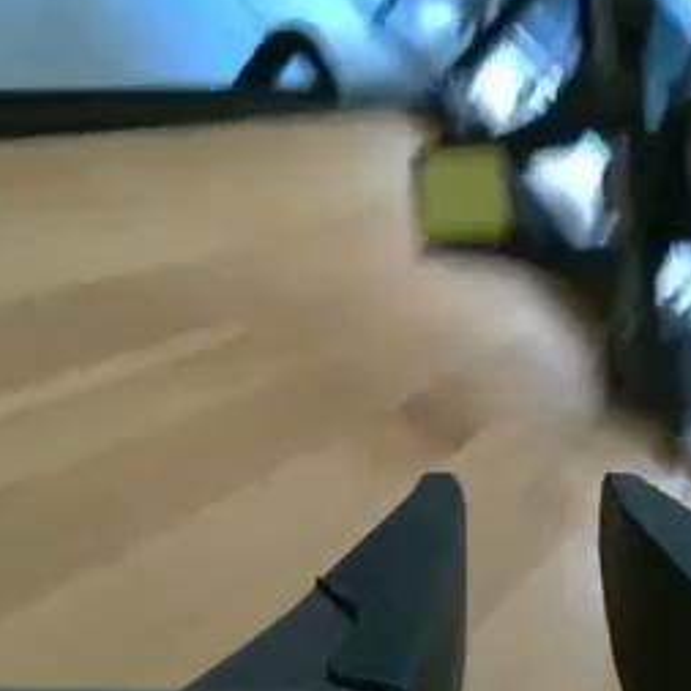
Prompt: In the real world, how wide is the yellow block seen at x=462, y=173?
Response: 36 mm

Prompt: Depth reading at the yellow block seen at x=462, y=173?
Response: 342 mm

